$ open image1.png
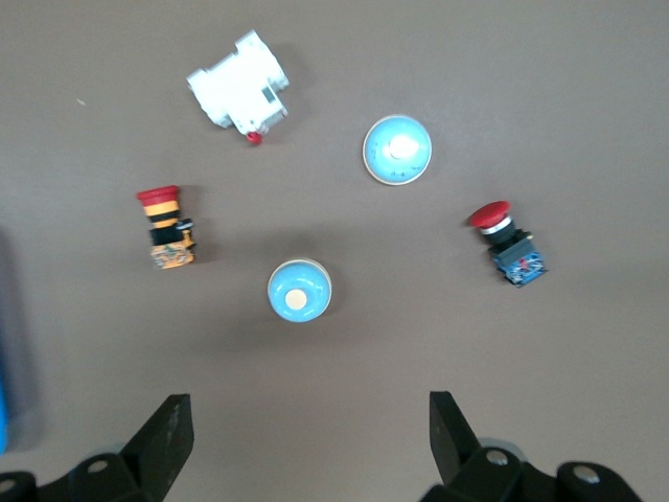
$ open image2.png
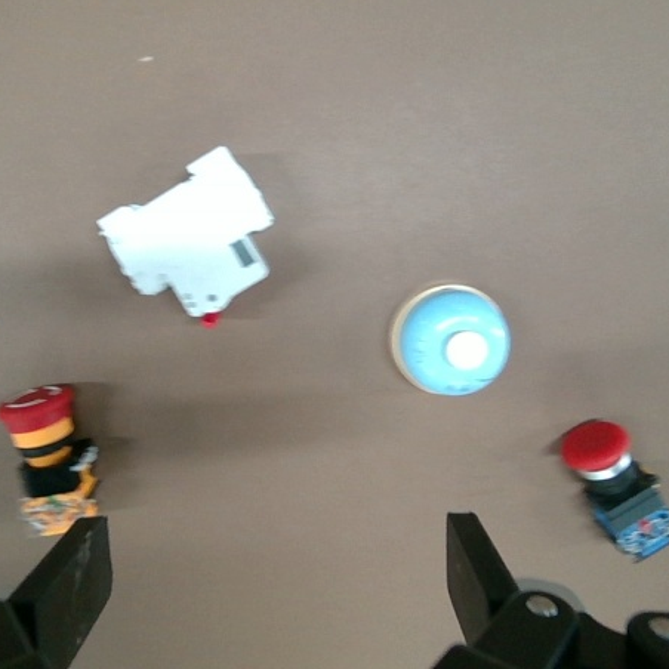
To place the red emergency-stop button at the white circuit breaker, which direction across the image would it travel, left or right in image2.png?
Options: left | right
right
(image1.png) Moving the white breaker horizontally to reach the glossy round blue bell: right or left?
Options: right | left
right
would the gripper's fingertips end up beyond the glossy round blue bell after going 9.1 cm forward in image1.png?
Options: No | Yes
No
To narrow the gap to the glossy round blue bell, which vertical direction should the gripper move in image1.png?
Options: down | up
up
